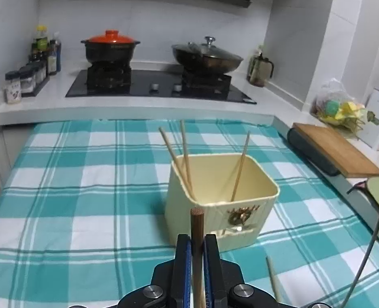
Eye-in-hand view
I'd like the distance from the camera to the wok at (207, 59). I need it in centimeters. 95.5 centimeters, roughly.
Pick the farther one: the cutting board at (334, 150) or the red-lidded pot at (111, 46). The red-lidded pot is farther.
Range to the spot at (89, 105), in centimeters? It's about 75.4 centimeters away.
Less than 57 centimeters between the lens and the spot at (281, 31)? No
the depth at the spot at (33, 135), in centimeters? 65.2 centimeters or so.
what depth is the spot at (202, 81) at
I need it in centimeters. 108.0 centimeters or so.
